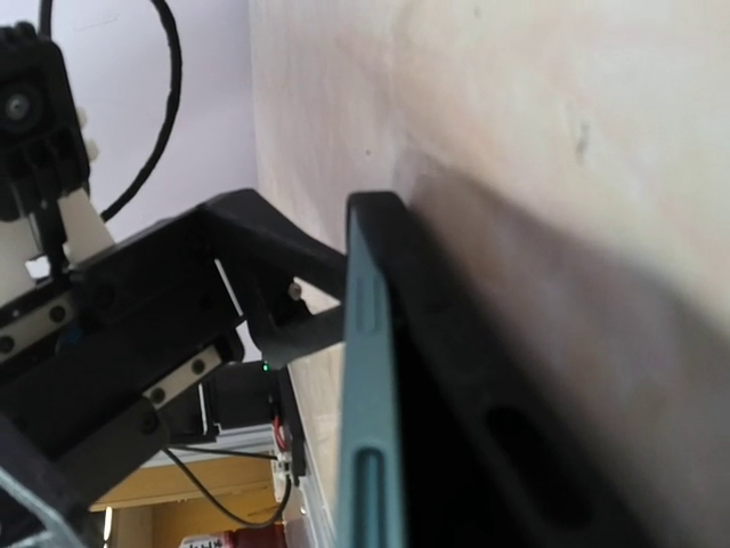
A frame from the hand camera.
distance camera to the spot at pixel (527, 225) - 8.6 centimeters
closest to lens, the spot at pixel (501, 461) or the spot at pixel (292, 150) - The spot at pixel (501, 461)
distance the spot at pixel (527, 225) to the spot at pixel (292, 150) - 26.6 centimeters
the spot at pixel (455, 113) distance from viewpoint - 10.6 centimeters
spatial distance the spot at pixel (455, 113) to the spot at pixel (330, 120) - 12.2 centimeters
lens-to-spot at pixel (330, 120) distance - 22.0 centimeters
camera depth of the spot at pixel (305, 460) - 47.6 centimeters
